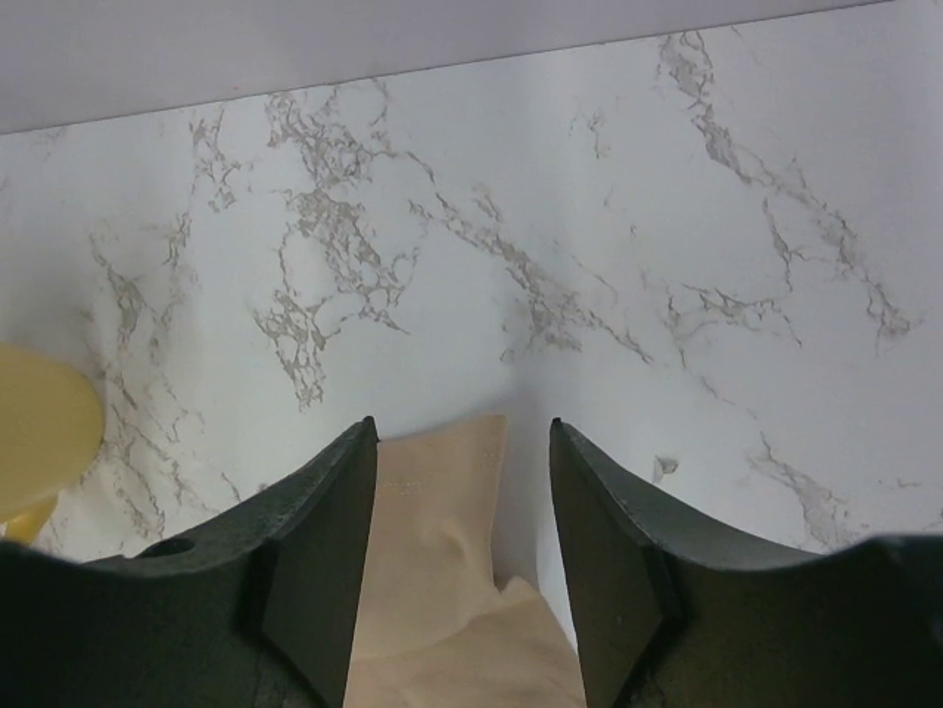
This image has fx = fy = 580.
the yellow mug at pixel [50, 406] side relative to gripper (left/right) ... left
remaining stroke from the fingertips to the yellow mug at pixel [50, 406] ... 4.7 cm
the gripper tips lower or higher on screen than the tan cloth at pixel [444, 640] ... higher
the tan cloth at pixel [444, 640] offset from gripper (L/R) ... 0.8 cm to the left
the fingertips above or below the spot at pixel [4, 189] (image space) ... below
